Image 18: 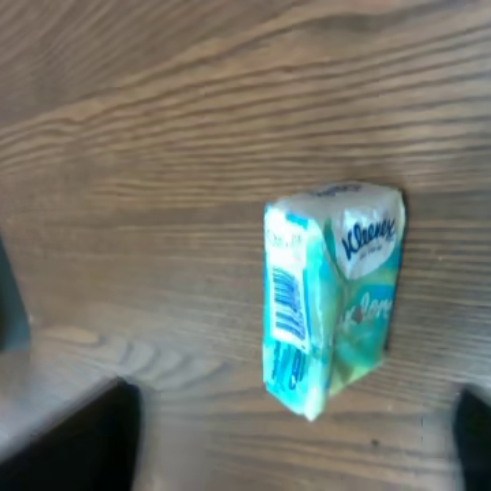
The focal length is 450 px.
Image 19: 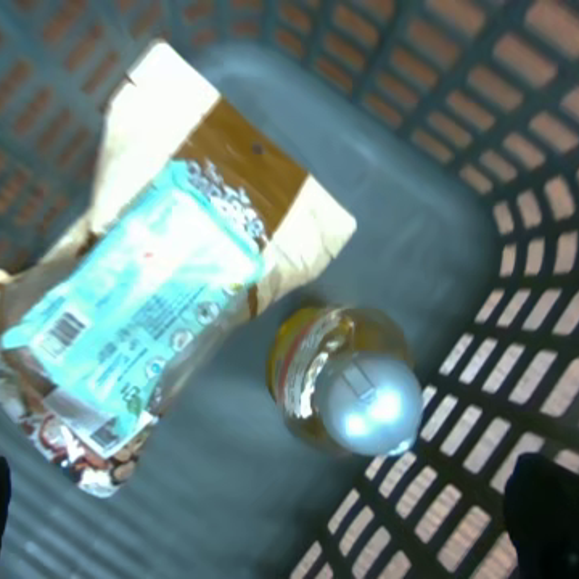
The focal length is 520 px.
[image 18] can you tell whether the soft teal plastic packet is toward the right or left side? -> right
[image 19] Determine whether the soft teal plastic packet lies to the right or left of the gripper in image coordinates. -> left
